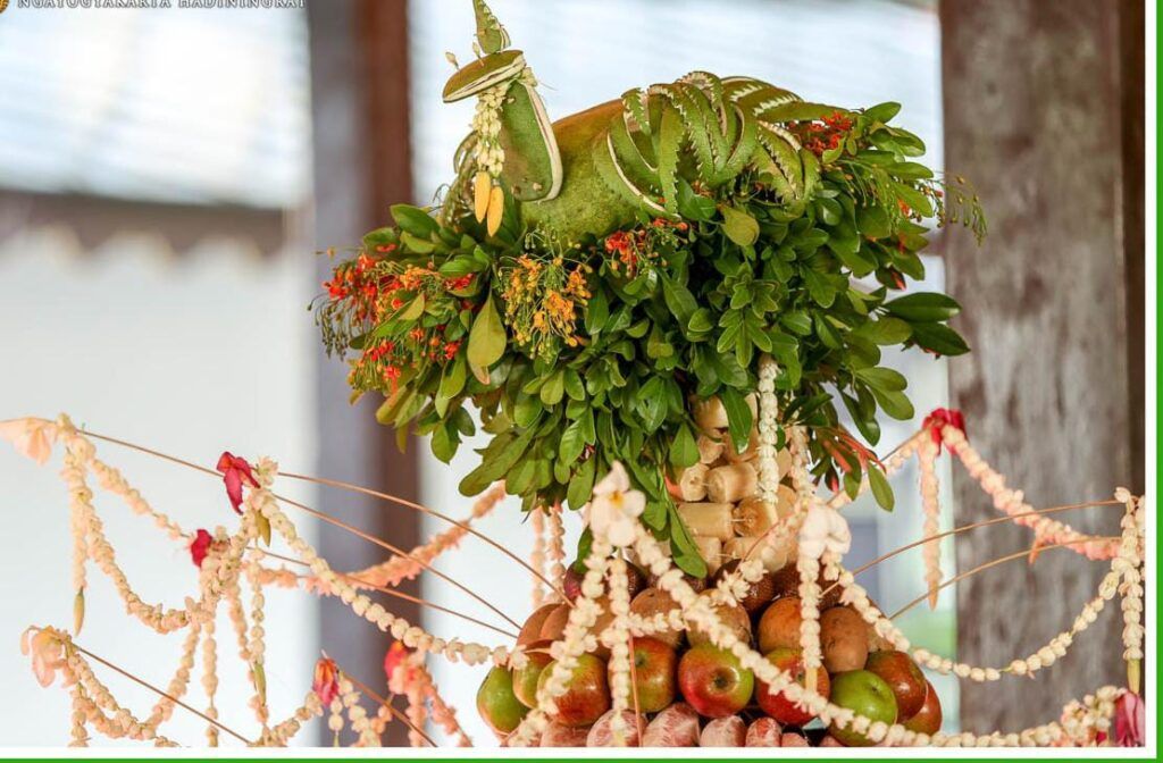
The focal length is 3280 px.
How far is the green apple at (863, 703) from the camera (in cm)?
315.6
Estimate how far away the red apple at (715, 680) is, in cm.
315.5
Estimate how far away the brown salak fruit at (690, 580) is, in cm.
327.5
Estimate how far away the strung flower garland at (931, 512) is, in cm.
349.1
